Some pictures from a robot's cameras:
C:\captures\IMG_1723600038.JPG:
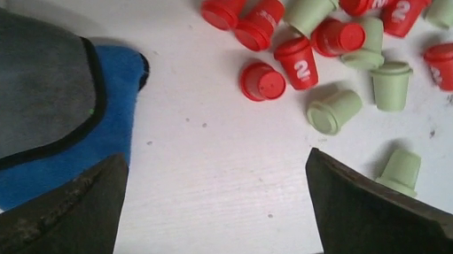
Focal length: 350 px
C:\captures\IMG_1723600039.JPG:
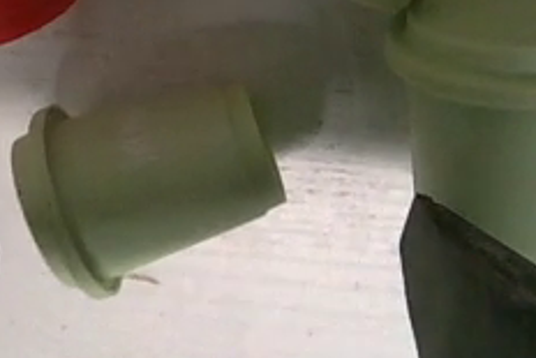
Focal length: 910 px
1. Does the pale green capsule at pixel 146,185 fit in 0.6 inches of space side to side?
no
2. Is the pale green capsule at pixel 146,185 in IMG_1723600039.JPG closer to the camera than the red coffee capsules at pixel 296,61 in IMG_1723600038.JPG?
yes
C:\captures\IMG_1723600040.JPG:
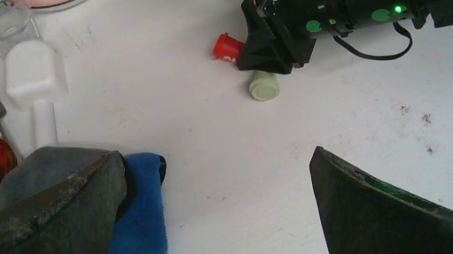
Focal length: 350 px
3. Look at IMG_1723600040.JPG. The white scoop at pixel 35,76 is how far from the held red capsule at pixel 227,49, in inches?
9.5
